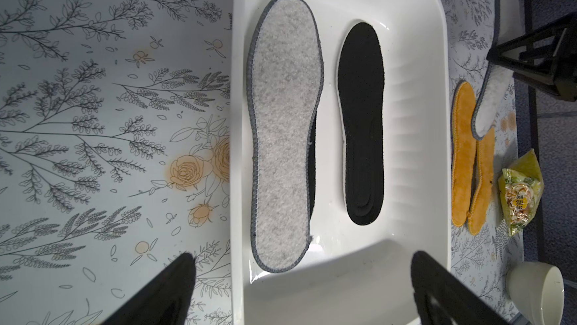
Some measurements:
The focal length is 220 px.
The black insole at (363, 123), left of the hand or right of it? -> right
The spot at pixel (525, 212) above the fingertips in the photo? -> yes
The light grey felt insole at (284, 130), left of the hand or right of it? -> left
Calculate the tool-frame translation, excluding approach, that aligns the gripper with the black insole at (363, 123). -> 7.8 cm to the right / 2.4 cm down
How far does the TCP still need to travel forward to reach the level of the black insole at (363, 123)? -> 19.0 cm
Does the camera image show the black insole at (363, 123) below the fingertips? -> no
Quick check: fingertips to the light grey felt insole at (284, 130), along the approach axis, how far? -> 13.3 cm
